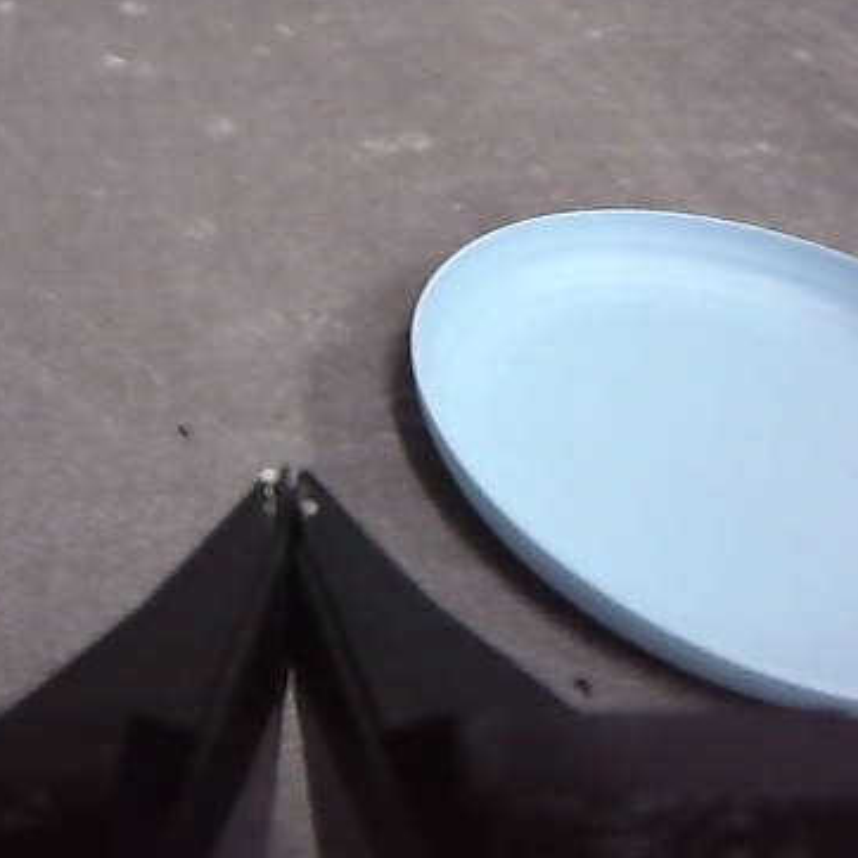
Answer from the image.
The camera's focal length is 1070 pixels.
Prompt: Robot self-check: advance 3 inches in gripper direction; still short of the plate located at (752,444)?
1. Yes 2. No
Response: 1

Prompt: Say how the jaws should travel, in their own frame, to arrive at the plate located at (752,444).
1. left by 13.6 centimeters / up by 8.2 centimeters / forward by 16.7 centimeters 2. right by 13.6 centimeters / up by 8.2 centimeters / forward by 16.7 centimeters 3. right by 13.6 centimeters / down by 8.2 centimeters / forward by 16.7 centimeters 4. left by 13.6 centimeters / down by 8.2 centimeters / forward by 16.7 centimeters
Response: 3

